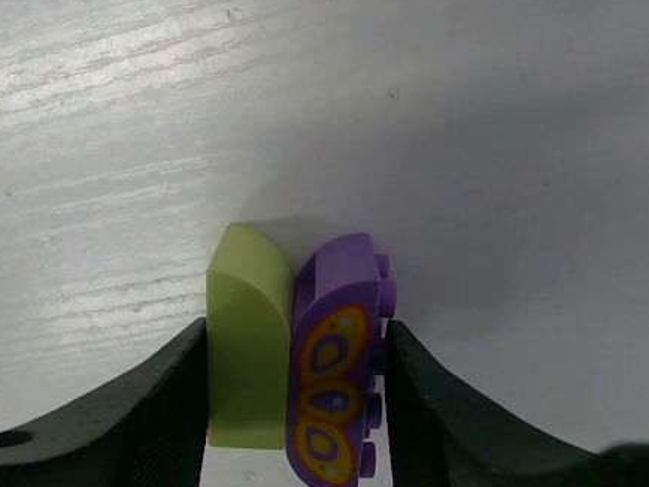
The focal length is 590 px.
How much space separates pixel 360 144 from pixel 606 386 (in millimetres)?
102

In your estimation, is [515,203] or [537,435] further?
[515,203]

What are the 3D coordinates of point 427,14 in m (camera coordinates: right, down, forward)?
(0.024, -0.053, 0.136)

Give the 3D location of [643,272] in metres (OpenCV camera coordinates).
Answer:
(0.086, 0.008, 0.157)

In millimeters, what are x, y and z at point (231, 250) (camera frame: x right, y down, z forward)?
(-22, 2, 137)

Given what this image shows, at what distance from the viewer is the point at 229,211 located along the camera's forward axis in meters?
0.154

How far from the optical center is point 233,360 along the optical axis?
0.128m

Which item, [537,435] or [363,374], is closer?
[537,435]

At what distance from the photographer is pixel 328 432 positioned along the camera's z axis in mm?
134

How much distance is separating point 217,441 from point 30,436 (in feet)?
0.208

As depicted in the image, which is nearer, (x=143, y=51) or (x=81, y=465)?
(x=81, y=465)

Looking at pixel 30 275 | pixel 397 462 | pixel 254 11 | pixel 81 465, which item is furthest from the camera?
pixel 30 275

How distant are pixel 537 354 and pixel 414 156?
6.9 cm

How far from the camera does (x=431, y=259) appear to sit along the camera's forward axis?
0.515 ft

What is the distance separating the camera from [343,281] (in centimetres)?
12.8

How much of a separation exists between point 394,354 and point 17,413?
12.6 centimetres

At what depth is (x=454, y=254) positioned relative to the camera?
6.15 inches

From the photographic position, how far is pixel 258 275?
0.129 meters

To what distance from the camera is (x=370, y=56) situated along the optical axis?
140mm

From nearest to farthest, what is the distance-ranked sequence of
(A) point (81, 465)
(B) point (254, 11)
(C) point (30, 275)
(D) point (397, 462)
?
(A) point (81, 465)
(D) point (397, 462)
(B) point (254, 11)
(C) point (30, 275)

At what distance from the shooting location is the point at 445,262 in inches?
6.18

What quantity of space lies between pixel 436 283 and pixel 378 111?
49 millimetres

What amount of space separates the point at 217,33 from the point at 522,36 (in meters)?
0.072
